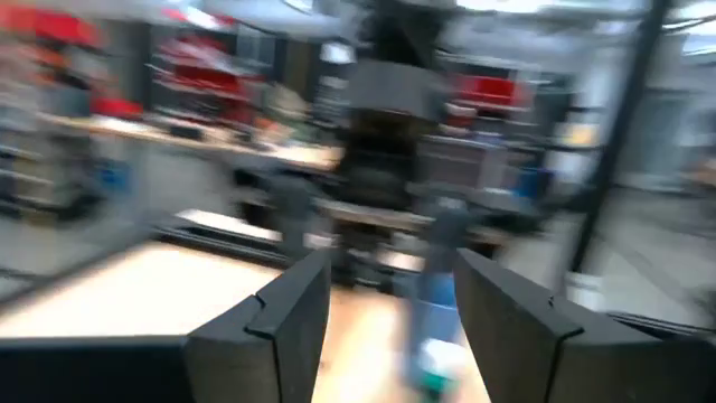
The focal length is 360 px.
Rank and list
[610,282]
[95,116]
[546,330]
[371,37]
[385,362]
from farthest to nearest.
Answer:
[610,282]
[95,116]
[385,362]
[371,37]
[546,330]

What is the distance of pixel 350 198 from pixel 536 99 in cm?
406.4

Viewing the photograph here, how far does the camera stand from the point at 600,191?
1.668 ft

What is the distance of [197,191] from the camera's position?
3.514 m

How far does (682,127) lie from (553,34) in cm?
193.0

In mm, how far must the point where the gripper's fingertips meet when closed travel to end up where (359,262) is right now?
536

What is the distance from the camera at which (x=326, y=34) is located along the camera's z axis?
4254mm

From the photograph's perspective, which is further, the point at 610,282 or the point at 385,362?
the point at 610,282

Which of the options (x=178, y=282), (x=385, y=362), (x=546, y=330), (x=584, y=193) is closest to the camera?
(x=546, y=330)

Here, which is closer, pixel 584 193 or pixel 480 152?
pixel 584 193

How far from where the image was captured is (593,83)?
12.579 ft

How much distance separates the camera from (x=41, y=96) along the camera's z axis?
214.1cm

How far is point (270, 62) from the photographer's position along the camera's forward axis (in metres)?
4.189

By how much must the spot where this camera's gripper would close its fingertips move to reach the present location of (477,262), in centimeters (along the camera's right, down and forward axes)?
(2.0, -0.4, -1.6)

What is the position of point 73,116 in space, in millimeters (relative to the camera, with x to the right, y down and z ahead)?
(-1721, -523, 2141)

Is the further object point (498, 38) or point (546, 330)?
point (498, 38)

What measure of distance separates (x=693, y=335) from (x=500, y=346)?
27.03 inches

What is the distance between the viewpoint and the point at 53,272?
514 mm

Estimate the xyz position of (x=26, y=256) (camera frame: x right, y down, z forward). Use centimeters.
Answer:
(-191.5, 29.9, 205.0)

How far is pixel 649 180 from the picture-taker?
437.5 cm

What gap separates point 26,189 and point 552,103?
4.498 m

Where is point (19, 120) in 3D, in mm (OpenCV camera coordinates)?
(-2100, -518, 2206)

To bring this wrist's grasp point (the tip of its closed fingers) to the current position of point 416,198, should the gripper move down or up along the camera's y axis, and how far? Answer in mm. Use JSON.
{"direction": "up", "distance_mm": 23}

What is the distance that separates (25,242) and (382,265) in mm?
2593

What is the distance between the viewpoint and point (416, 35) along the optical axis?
21.9 centimetres

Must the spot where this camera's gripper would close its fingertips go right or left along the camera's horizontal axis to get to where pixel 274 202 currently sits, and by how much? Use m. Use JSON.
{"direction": "left", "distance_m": 0.059}

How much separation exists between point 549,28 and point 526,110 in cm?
97.6
